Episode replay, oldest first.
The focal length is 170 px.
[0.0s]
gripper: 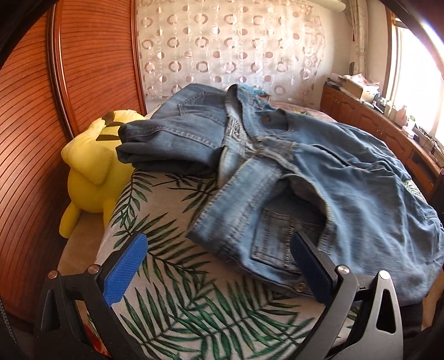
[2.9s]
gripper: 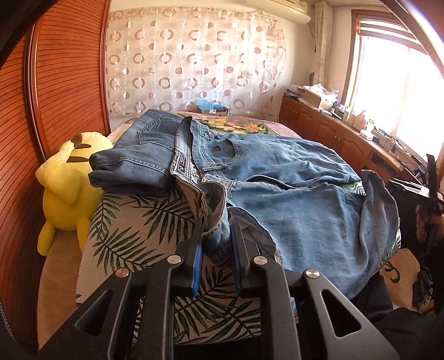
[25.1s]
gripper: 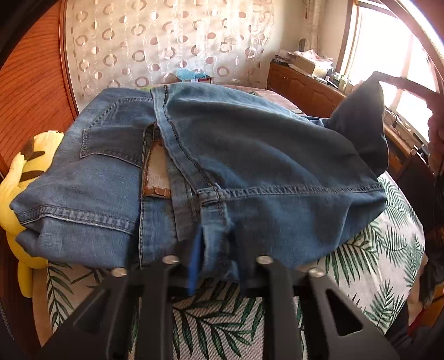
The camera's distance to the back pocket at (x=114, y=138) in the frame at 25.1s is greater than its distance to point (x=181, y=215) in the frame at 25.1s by 39 mm.
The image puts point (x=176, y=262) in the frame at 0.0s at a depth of 140 mm.
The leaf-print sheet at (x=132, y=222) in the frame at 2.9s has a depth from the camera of 219 mm.
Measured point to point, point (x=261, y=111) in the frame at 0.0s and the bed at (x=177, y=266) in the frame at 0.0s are 333 mm apart.
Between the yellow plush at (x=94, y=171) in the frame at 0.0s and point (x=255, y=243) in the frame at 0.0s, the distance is 382 mm.
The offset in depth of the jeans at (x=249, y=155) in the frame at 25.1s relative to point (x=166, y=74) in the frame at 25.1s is -1282 mm.
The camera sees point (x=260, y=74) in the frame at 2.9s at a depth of 1700 mm.
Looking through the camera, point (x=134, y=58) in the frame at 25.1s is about 1186 mm away.
